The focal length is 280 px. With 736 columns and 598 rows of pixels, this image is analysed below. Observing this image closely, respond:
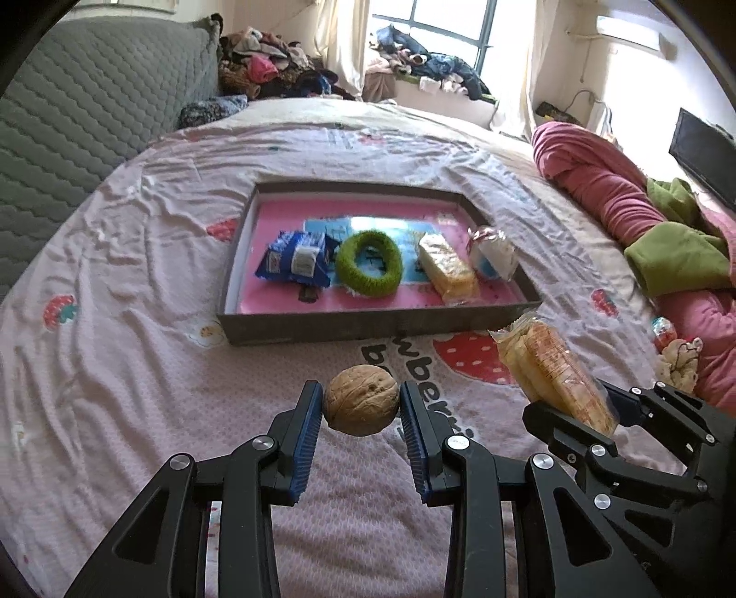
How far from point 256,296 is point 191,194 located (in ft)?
0.836

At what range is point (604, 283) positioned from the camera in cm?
36.0

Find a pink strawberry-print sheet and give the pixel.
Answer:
[115,322]

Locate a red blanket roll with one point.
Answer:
(598, 183)

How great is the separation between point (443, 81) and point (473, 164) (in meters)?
2.301

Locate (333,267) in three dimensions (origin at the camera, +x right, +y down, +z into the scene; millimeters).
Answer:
(-29, -47, 272)

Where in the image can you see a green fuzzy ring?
(368, 262)

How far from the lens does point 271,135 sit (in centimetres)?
54.6

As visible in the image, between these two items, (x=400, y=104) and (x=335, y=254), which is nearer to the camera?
(x=335, y=254)

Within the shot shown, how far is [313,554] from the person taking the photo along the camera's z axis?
0.386 ft

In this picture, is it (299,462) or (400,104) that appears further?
(400,104)

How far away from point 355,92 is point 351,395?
92.41 inches

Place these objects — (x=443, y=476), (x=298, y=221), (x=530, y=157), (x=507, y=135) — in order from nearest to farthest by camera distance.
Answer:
(x=443, y=476) < (x=298, y=221) < (x=530, y=157) < (x=507, y=135)

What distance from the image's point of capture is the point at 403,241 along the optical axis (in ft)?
1.067

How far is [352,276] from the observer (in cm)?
24.8

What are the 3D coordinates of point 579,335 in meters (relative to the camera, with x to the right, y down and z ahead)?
(0.253, 0.023, 0.261)

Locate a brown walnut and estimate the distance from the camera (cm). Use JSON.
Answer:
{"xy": [361, 399], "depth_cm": 11.0}

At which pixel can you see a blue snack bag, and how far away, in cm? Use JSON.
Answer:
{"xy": [296, 261], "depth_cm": 24.7}

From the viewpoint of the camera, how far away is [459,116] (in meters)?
2.170

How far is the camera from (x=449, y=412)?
7.70 inches

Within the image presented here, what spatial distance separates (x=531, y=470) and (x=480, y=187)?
538mm

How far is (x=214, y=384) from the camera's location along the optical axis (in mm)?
185

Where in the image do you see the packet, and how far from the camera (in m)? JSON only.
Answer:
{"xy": [557, 373], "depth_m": 0.113}
